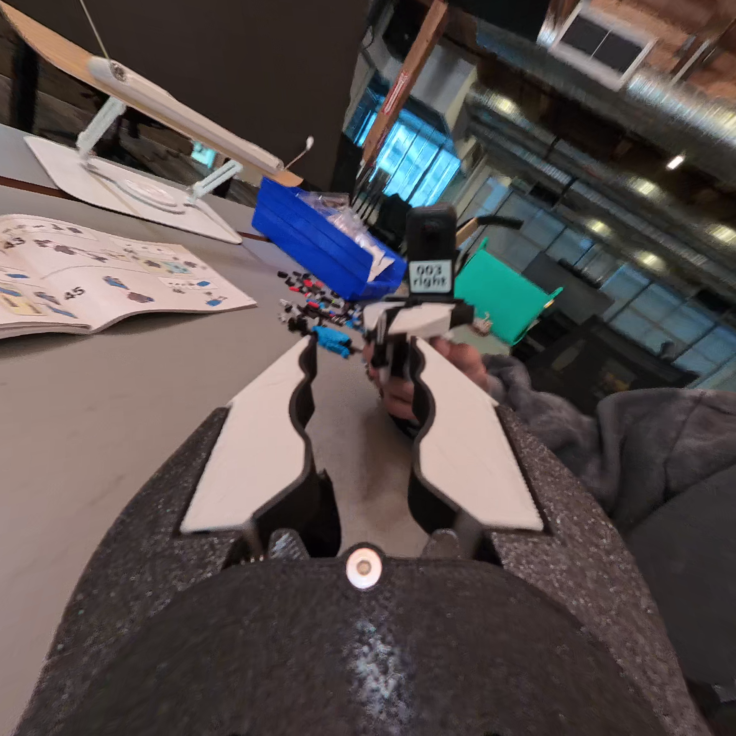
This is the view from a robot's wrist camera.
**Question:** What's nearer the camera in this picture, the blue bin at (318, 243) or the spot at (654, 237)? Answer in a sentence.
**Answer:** The blue bin at (318, 243) is in front.

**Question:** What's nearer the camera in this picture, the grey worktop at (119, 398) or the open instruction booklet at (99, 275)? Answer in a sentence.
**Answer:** The grey worktop is in front.

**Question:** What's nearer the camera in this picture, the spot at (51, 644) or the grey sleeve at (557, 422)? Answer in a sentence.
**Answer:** The spot at (51, 644) is in front.

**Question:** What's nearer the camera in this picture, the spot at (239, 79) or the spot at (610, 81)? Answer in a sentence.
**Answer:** The spot at (239, 79) is in front.

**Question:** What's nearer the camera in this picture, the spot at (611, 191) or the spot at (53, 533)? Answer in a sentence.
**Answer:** The spot at (53, 533) is in front.

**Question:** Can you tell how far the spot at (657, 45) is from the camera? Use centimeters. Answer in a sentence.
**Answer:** The spot at (657, 45) sits about 279.5 centimetres away.

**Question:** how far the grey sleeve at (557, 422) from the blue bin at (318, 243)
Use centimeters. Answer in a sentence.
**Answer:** I get 48.2 centimetres.

